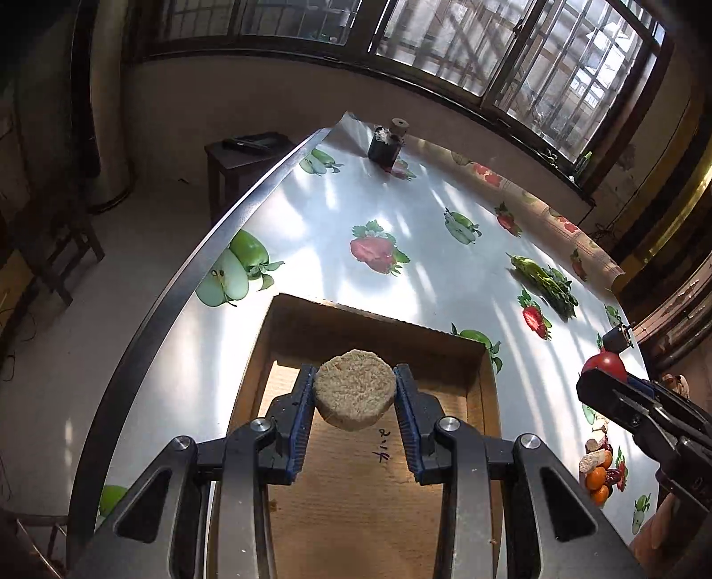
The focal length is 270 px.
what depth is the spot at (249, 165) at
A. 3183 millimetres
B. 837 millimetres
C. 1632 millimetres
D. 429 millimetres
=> B
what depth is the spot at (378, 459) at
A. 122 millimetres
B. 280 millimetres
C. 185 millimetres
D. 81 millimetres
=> C
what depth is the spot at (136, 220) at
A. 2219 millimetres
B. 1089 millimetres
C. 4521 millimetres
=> B
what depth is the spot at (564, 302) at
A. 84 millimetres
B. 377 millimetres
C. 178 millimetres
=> B
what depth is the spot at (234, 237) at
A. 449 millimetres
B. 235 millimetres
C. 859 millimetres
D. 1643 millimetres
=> B
